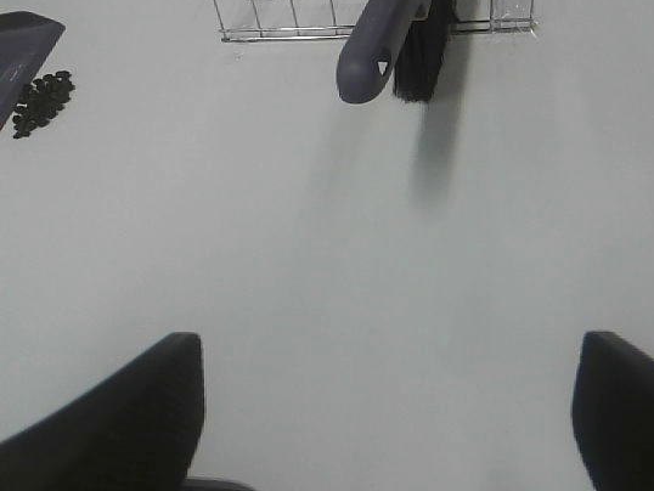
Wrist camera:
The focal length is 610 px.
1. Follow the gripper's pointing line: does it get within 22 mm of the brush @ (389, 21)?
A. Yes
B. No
B. No
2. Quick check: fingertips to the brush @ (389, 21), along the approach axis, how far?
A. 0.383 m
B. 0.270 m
B. 0.270 m
